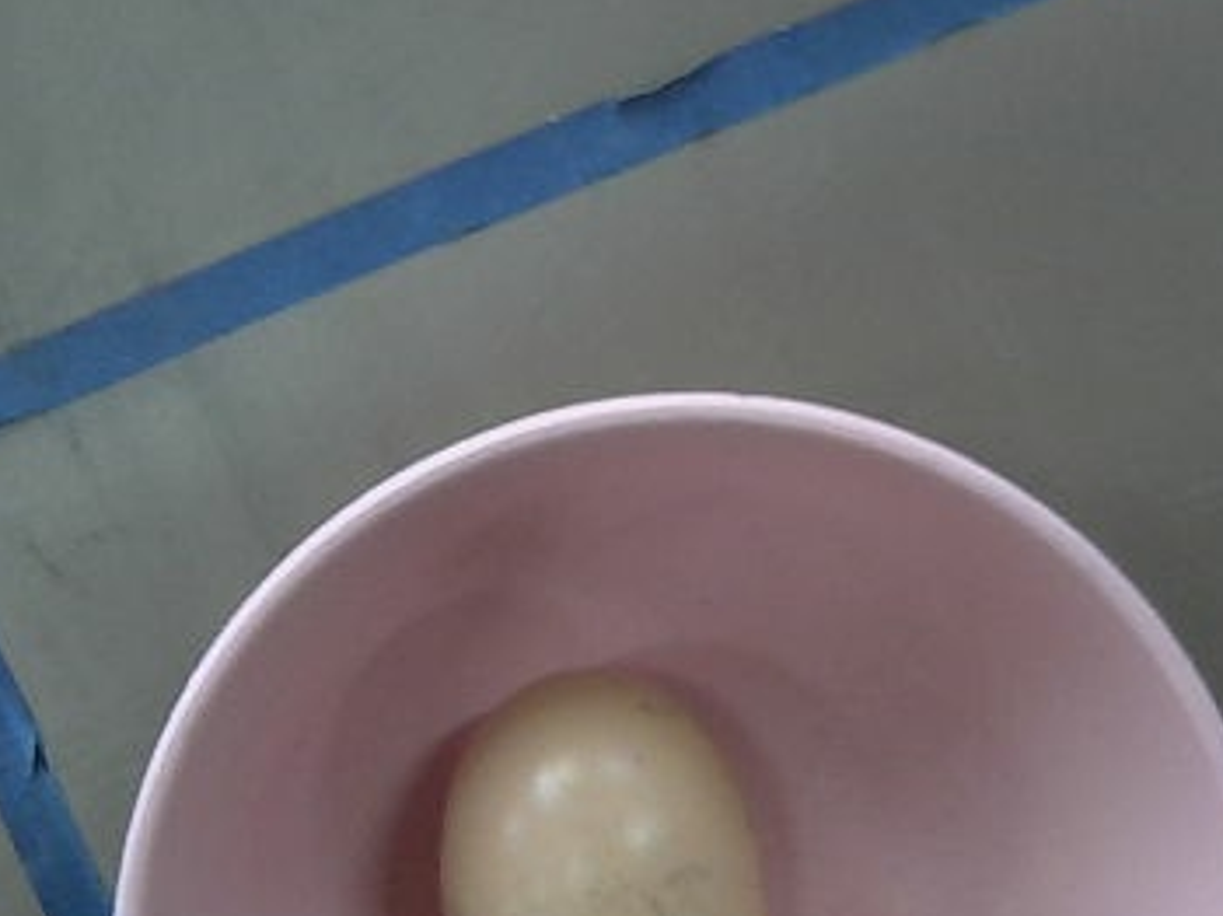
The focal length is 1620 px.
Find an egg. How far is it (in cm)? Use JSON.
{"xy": [599, 854], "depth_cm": 21.2}
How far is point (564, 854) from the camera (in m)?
0.21
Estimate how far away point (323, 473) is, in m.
0.24
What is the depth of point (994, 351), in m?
0.24
